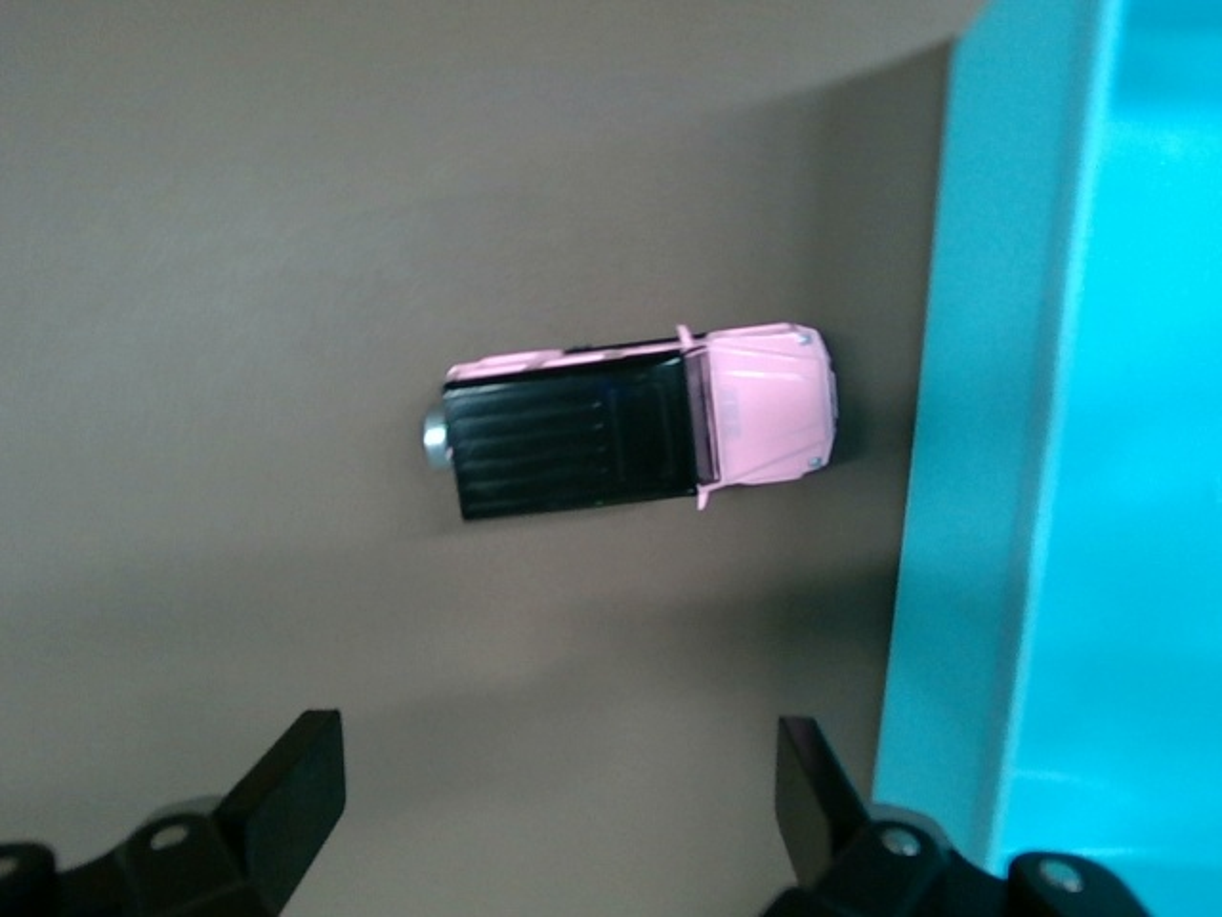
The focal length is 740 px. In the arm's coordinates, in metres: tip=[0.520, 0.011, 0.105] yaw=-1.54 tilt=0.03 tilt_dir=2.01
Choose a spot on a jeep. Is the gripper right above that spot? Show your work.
Jeep: pixel (642, 419)
Where the gripper would land: (592, 585)
Offset right in the image ≈ 0.018 m
Offset up in the image ≈ 0.064 m
Image right, in the arm's axes = (cos(yaw), sin(yaw)) = (cos(-1.54), sin(-1.54)) = (0.031, -1.000)
Image up, in the arm's axes = (-sin(yaw), cos(yaw)) = (1.000, 0.031)
Move = offset right * image right + offset up * image up = 0.018 * (0.031, -1.000) + 0.064 * (1.000, 0.031) = (0.065, -0.016) m
Goal = tip + move = (0.520, 0.011) + (0.065, -0.016) = (0.585, -0.005) m
Length of the move = sqrt(0.065^2 + (-0.016)^2) = 0.067 m
Lined up (within 0.02 m)? 0.067 >= 0.02, so no
